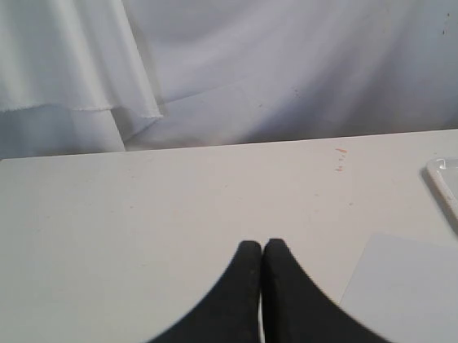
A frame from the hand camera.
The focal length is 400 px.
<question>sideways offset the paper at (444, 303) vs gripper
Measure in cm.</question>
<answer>right: 16.1</answer>
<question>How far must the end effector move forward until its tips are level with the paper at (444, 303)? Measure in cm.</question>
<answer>19.3</answer>
